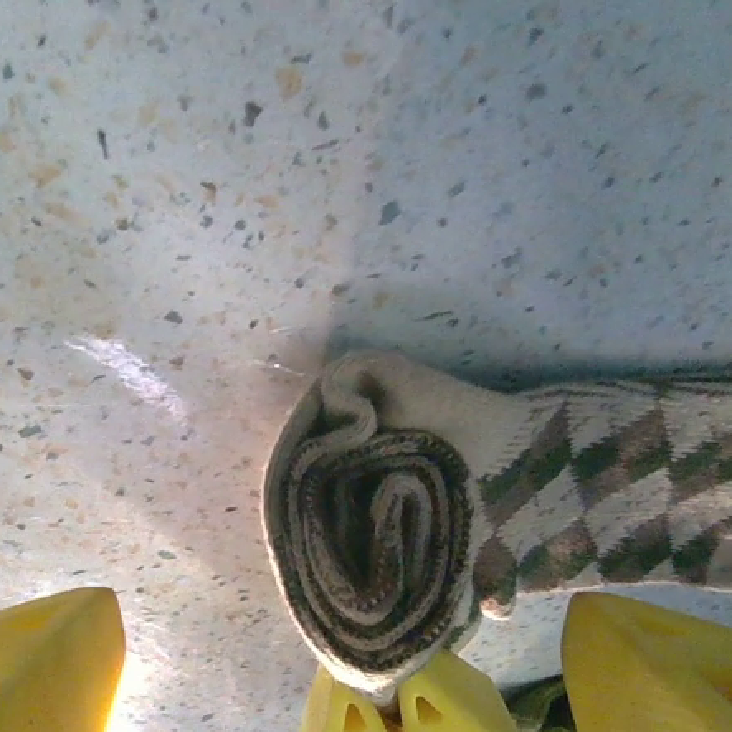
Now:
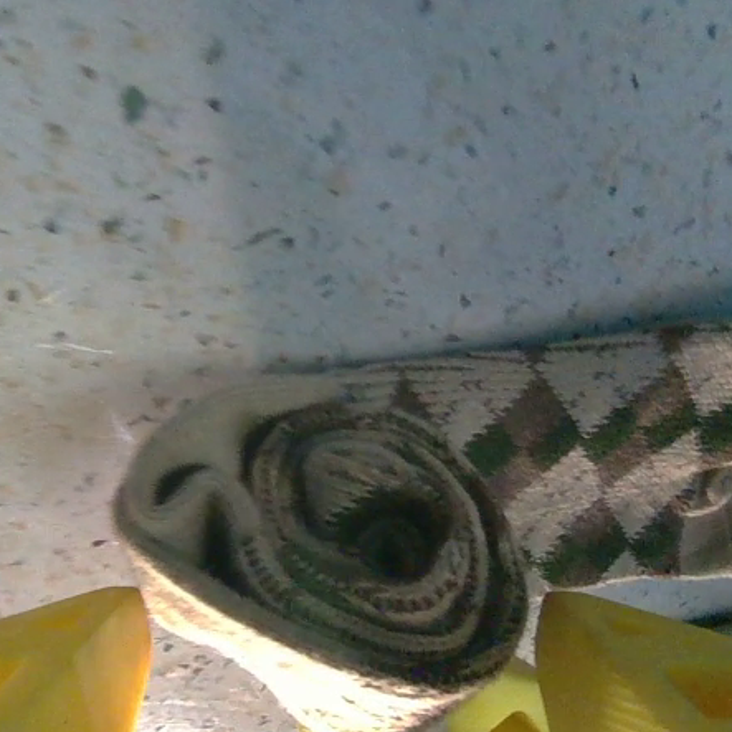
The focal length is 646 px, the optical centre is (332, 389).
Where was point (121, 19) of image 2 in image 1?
[405, 157]
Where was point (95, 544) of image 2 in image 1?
[228, 509]
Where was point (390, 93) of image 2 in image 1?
[563, 235]
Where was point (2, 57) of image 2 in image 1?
[318, 169]
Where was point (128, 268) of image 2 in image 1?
[338, 320]
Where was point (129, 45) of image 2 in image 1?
[403, 175]
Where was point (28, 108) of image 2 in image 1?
[320, 203]
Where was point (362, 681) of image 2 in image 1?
moved
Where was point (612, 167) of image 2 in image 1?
[698, 311]
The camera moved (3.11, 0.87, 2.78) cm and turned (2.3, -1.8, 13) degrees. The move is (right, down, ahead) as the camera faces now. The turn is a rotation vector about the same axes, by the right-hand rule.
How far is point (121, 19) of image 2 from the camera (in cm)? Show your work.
In image 1: (405, 157)
Lens distortion: small
Corrected for the turn = (405, 157) rotated by (-2.3, 1.8, -13) degrees = (374, 173)
Shift in x = 374 − 121 = 253 px
Pixels from centre = 374 − 332 = 42 px
Depth = (focal length × move right − pixels from centre × move ahead) ÷ shift = (646 × 3.11 − 42 × 2.78) ÷ 253 = (2009.06 − 116.76) ÷ 253 = 1892.3 ÷ 253 = 7.5 cm
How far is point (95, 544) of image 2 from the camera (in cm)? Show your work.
In image 1: (228, 509)
Lens distortion: small
Corrected for the turn = (228, 509) rotated by (-2.3, 1.8, -13) degrees = (280, 554)
Shift in x = 280 − 95 = 185 px
Pixels from centre = 280 − 332 = -52 px
Depth = (focal length × move right − pixels from centre × move ahead) ÷ shift = (646 × 3.11 − (-52) × 2.78) ÷ 185 = (2009.06 − (-144.56)) ÷ 185 = 2153.62 ÷ 185 = 11.6 cm
